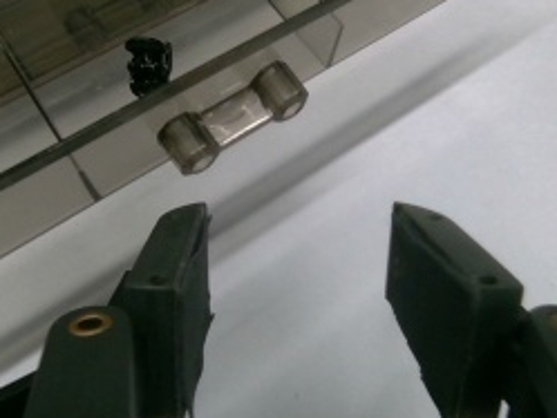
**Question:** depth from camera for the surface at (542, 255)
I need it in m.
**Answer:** 0.155 metres.

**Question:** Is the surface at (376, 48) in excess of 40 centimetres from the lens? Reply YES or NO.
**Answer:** NO.

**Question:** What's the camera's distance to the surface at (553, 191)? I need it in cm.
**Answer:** 16.4 centimetres.

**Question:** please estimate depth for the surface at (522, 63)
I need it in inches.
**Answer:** 7.3 inches.

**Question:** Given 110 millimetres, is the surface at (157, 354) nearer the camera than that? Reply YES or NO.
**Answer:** YES.

